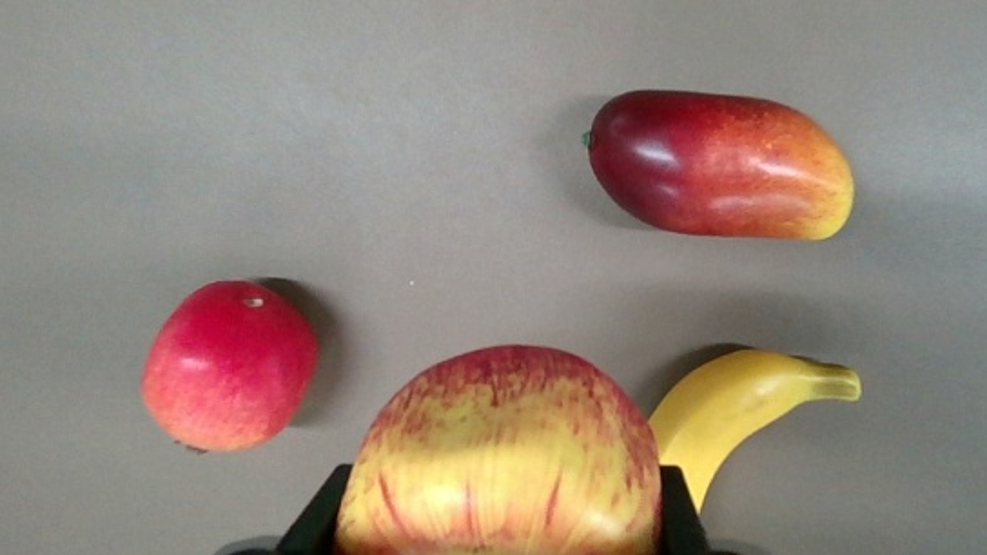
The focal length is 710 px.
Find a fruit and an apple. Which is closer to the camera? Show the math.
Fruit: at (735, 165), depth ≈ 29.6 cm
Apple: at (498, 526), depth ≈ 11.8 cm
Comparison: 11.8 < 29.6
Closer: apple
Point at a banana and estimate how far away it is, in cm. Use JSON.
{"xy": [744, 390], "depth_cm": 33.3}
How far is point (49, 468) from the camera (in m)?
0.390
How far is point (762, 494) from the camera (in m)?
0.372
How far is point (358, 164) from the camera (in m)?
0.361
